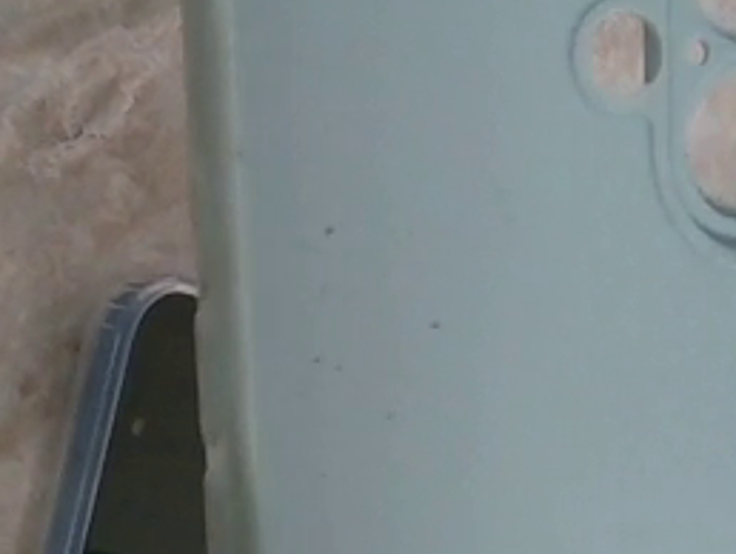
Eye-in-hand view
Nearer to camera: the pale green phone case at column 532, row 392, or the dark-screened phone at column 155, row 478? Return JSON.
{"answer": "pale green phone case"}
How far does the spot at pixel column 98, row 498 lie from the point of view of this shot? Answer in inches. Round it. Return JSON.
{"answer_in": 8}
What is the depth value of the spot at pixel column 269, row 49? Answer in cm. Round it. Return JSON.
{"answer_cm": 12}
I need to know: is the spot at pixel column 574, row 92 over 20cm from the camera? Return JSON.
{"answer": false}
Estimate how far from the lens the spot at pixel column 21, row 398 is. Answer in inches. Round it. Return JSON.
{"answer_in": 8}
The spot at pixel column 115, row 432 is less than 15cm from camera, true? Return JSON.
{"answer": false}
